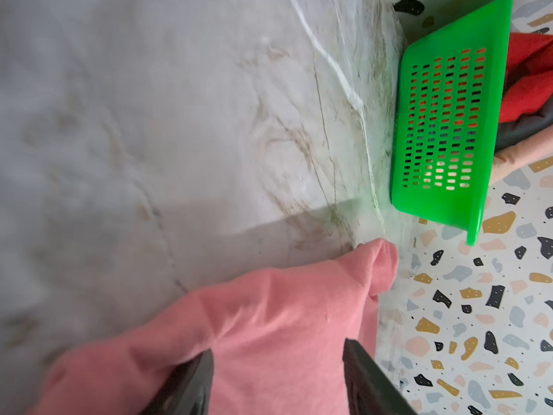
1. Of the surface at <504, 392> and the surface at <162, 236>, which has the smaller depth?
The surface at <162, 236>
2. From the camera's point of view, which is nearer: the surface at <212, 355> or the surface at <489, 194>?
The surface at <212, 355>
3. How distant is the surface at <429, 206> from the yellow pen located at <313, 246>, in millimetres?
No yellow pen in this image
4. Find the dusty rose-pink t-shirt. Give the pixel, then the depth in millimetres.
<272, 309>, 112 millimeters
